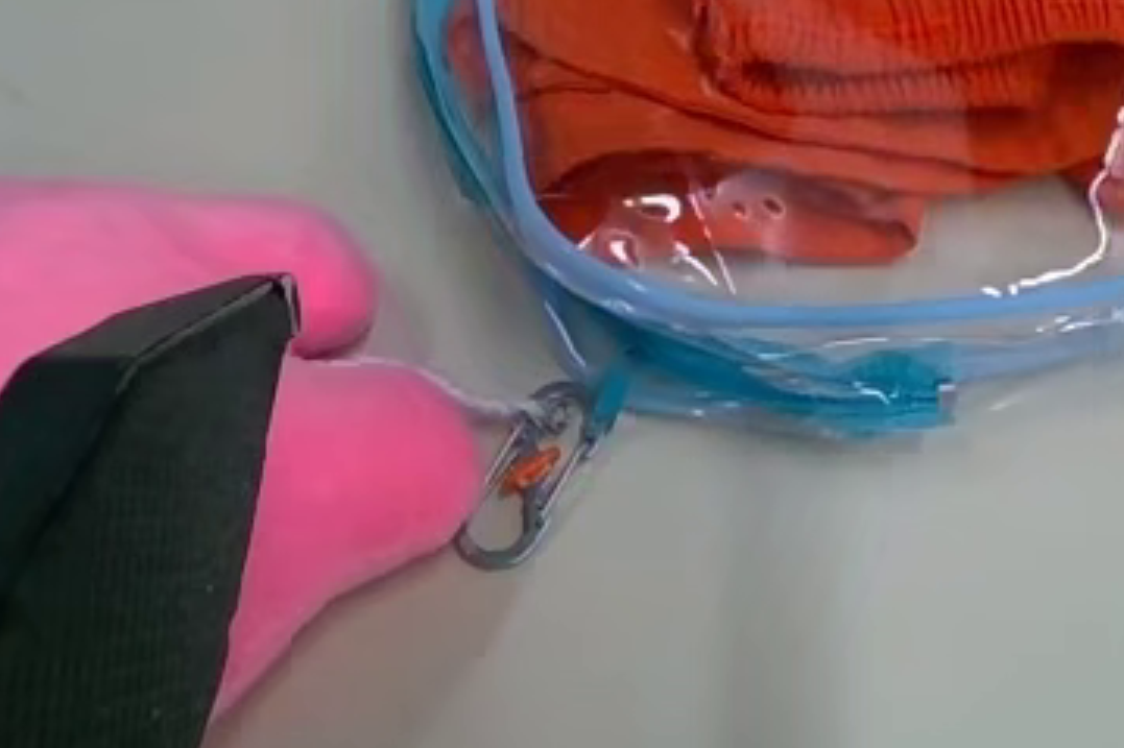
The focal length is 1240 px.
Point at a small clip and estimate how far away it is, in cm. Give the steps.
Pixel: (555, 439)
Endpoints: (478, 569), (584, 388)
Apparent size = √((584 - 478)² + (569 - 388)²) = 210 px
Physical size ≈ 3.7 cm
Depth = focal length × physical size / apparent size = 1240 × 3.7 / 210 = 21.8 cm
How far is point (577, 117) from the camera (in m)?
0.24
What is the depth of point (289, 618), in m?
0.18
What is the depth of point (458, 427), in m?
0.20
